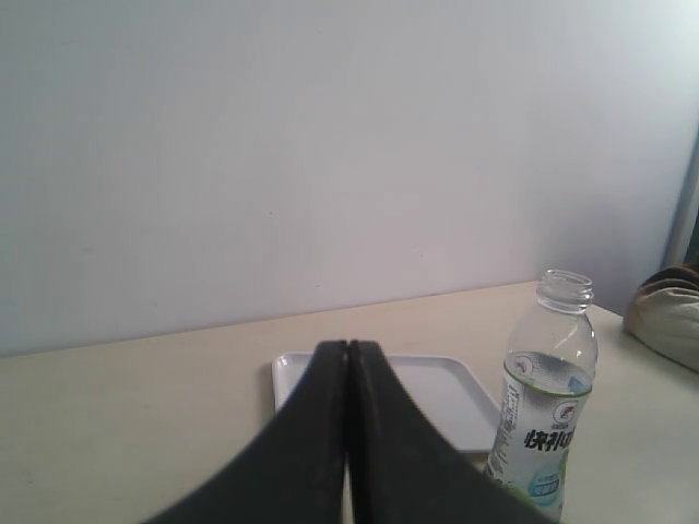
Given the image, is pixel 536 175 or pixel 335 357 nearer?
pixel 335 357

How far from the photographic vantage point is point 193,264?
0.689 meters

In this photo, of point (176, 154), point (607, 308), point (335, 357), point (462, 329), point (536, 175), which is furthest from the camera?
point (607, 308)

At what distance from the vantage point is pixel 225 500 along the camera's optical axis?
62 millimetres

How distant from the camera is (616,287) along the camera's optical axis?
1175 millimetres

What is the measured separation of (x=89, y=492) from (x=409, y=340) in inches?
17.87

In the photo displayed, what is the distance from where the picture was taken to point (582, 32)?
0.857m

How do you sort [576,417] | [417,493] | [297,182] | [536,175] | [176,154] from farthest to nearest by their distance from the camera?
1. [536,175]
2. [297,182]
3. [176,154]
4. [576,417]
5. [417,493]

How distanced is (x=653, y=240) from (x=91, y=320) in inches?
43.66

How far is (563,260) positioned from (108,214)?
829 mm

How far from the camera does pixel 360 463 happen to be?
0.279 ft

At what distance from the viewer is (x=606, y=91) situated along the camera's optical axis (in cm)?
93.1

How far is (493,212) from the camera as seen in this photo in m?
0.918

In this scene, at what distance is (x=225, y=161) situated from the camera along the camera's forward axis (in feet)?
2.154

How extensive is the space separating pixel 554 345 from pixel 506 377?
0.169 ft

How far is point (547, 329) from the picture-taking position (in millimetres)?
409

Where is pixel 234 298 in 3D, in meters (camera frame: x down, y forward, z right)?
(0.084, 0.740, -0.155)

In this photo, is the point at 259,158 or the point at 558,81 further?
the point at 558,81

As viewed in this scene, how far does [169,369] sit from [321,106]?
1.219 feet

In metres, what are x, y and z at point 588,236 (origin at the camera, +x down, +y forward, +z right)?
(-0.003, 1.066, 0.475)

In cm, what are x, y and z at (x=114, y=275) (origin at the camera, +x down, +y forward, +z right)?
(4.5, 64.4, -27.7)

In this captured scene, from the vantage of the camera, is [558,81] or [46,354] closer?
[46,354]

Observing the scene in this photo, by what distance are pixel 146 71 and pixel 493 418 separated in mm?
534
